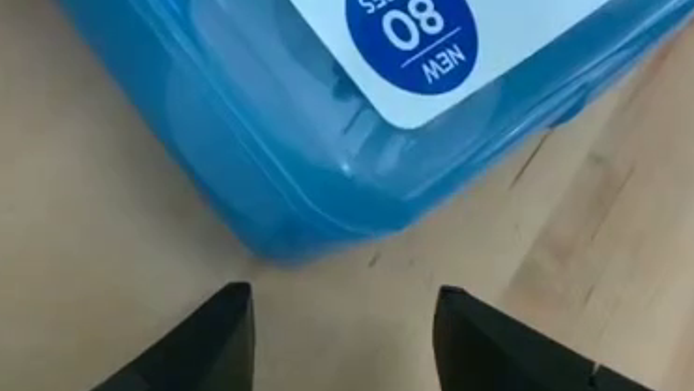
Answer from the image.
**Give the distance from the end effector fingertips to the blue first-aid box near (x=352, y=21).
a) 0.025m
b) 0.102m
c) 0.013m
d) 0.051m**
d

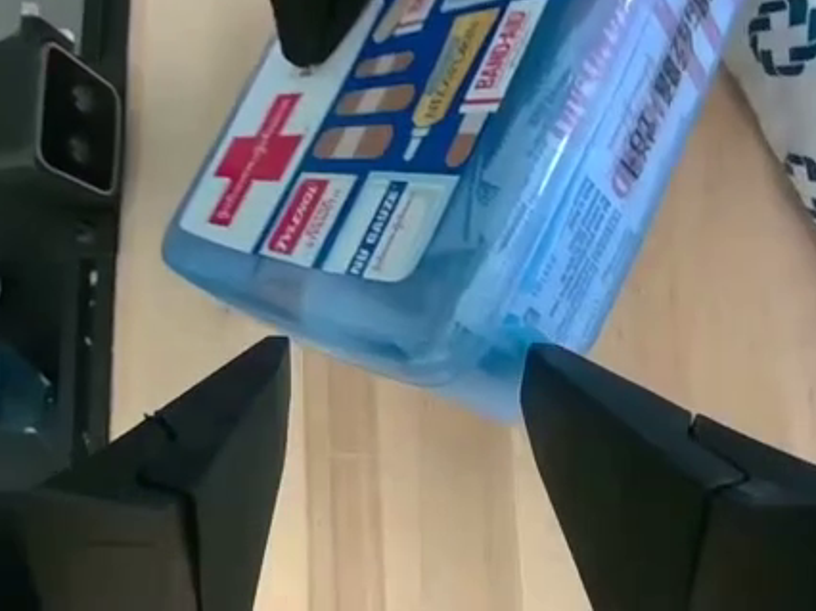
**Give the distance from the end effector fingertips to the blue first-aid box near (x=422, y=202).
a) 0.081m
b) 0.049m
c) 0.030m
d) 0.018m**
c

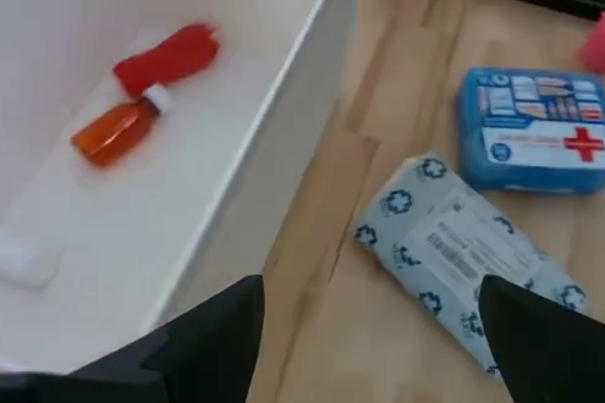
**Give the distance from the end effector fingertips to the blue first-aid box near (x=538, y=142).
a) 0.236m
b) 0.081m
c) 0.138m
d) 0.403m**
d

